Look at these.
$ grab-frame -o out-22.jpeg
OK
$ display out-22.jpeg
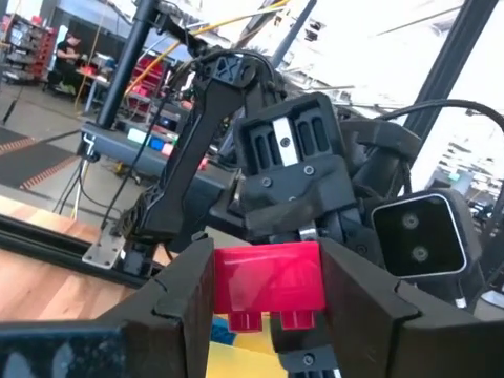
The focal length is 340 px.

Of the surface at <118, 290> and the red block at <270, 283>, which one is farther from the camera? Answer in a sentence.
Of the red block at <270, 283> and the surface at <118, 290>, the one farther from the camera is the surface at <118, 290>.
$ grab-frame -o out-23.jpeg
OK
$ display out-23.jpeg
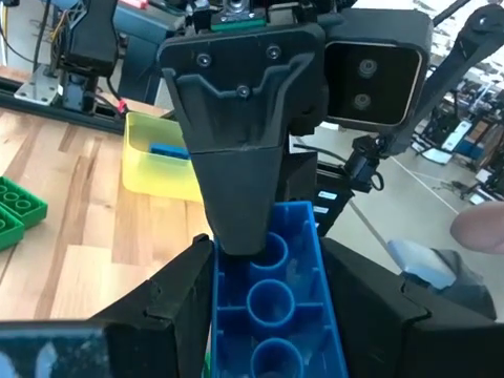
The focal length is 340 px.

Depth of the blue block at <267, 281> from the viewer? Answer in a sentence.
In camera coordinates, the blue block at <267, 281> has a depth of 9.5 cm.
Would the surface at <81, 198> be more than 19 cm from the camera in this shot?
Yep.
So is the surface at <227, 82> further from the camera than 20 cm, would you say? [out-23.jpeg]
Nope.
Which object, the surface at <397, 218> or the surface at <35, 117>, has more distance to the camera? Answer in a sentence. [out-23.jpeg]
As for the surface at <397, 218> and the surface at <35, 117>, the farther away is the surface at <397, 218>.
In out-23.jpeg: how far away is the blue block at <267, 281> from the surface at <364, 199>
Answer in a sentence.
Measured point to point, the surface at <364, 199> and the blue block at <267, 281> are 303.6 cm apart.
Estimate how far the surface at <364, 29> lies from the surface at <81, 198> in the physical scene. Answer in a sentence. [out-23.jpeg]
The distance separating the surface at <81, 198> and the surface at <364, 29> is roughly 36.9 cm.
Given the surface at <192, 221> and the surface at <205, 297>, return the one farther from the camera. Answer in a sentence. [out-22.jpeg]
Between the surface at <192, 221> and the surface at <205, 297>, the greater distance from the camera belongs to the surface at <192, 221>.
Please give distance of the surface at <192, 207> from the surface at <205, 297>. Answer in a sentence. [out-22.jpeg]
Between the surface at <192, 207> and the surface at <205, 297>, the distance is 88.4 cm.
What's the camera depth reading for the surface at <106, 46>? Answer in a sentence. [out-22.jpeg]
By my estimate, the surface at <106, 46> is 470.4 cm from the camera.
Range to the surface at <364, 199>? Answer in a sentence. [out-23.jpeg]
Along the camera's viewing axis, the surface at <364, 199> is 297.7 cm out.
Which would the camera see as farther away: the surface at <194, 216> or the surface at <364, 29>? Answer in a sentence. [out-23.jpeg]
Looking at the surface at <194, 216> and the surface at <364, 29>, the one further back is the surface at <194, 216>.
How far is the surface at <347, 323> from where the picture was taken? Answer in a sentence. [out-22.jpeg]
From the lens, the surface at <347, 323> is about 8.0 cm away.
